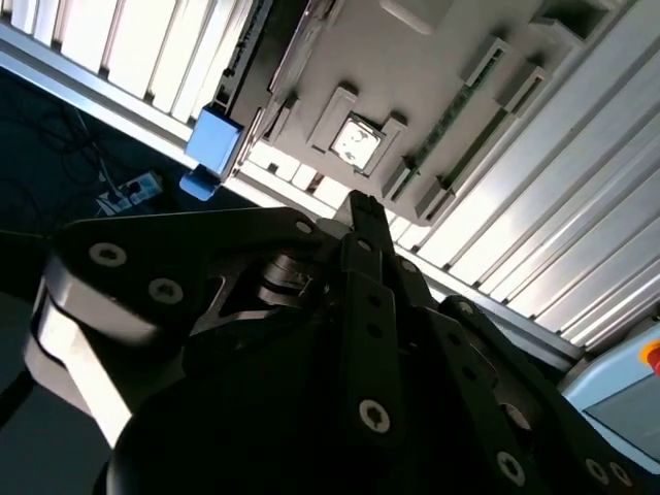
Operator: What distance is point (48, 349) from the camera at?
A) 14.5 inches B) 3.2 inches C) 6.8 inches D) 30.9 inches
Robot: B)
Operator: Which one is deeper in the image, point (655, 192) or point (117, 134)?
A) point (117, 134) B) point (655, 192)
Robot: A)
Operator: Tell me how far into the scene point (633, 300) sits, measured from the camera.
A) 7.6 inches B) 16.5 inches C) 1.6 inches D) 3.5 inches
Robot: B)
Operator: How far does point (221, 289) lie from the point of view of this shot?
A) 3.9 inches B) 2.4 inches
Robot: A)
Operator: At what distance from the camera does point (240, 410) appear?
A) 1.6 inches B) 2.6 inches C) 0.6 inches D) 0.9 inches
Robot: B)
Operator: I need to know if point (328, 196) is closer than 6.5 inches to the camera.
A) No B) Yes
Robot: A)
Operator: What is the distance between point (221, 289) and point (633, 300), measured point to point?
A) 18.5 inches B) 30.8 inches C) 11.1 inches
Robot: A)
